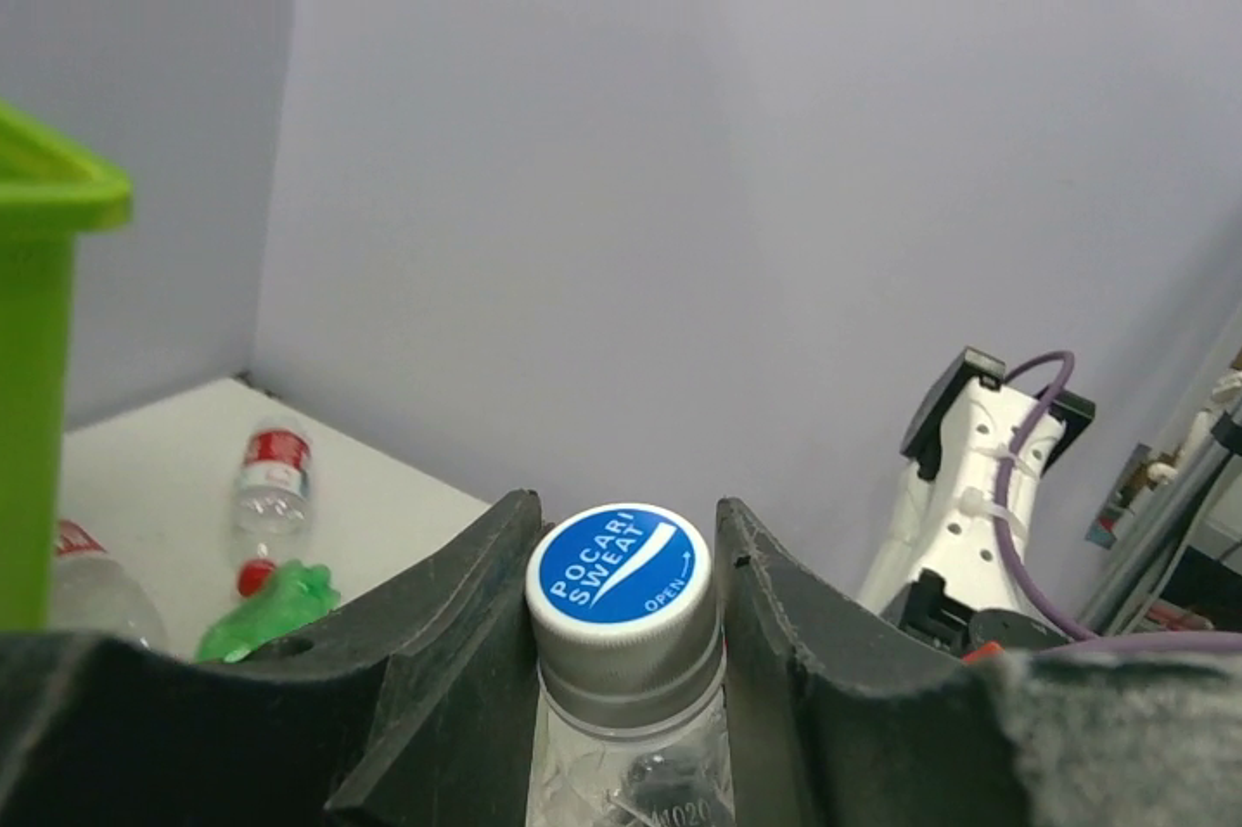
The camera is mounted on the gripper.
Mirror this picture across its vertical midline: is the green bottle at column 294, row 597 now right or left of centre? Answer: right
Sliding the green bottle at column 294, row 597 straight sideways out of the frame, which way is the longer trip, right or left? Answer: right
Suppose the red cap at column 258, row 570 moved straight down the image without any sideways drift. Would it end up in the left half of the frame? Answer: yes
